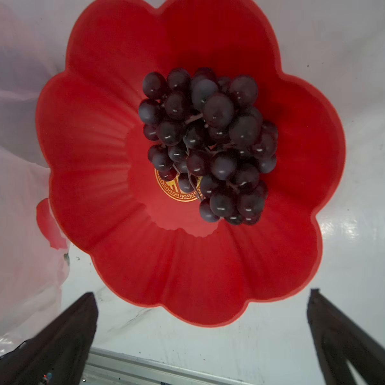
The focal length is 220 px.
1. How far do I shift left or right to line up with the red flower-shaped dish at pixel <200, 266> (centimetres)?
0.2 centimetres to the left
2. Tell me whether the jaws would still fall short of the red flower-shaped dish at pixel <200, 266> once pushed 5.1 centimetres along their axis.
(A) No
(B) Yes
(B)
